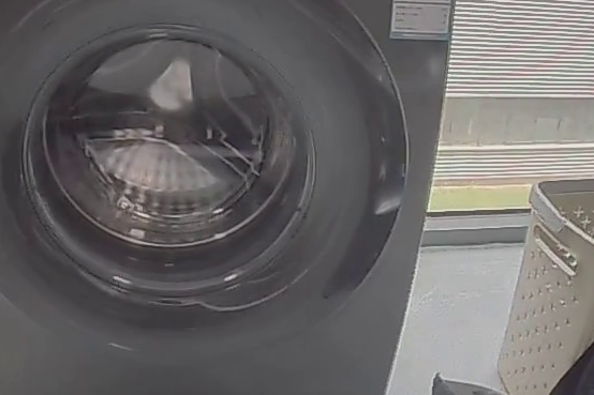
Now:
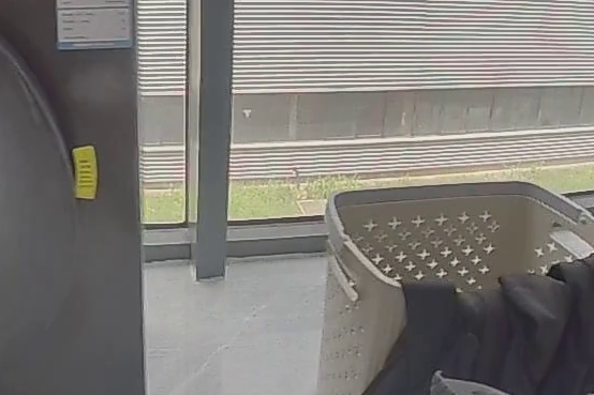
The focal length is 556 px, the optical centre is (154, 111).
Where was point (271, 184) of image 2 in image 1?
hidden
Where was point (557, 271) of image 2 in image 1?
out of view
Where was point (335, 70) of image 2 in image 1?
[490, 71]
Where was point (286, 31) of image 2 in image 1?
hidden
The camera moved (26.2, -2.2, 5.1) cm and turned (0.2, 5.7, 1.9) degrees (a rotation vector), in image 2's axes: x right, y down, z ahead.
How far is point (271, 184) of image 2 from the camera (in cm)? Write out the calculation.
Match in image 1: hidden, so can't triangulate
Estimated depth ≈ 128.8 cm
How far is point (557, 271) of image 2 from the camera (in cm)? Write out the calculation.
Match in image 1: out of view, so can't triangulate
Estimated depth ≈ 56.5 cm
